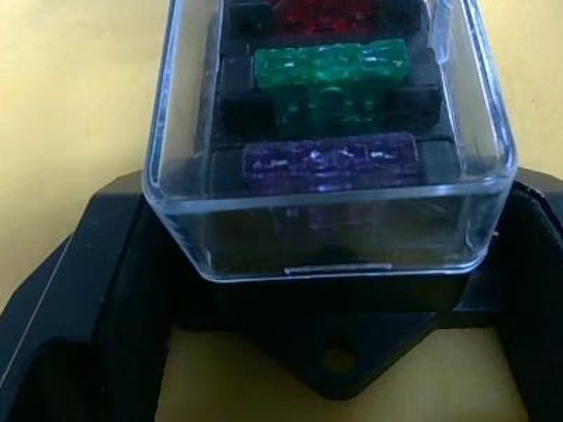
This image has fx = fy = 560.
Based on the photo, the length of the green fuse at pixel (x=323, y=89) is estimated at 1.9 centimetres.
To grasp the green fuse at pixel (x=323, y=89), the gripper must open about 1.2 centimetres.
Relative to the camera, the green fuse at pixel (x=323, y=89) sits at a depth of 7.8 centimetres.
